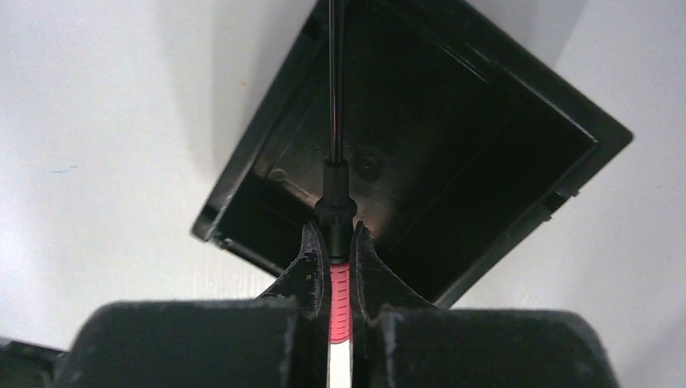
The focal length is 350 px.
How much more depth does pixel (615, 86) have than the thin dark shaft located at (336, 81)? 0.067m
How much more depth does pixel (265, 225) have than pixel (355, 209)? 0.078m
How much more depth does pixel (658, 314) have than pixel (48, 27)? 0.042m
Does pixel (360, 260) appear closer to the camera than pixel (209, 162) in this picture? Yep
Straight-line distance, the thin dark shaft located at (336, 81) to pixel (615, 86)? 0.165m
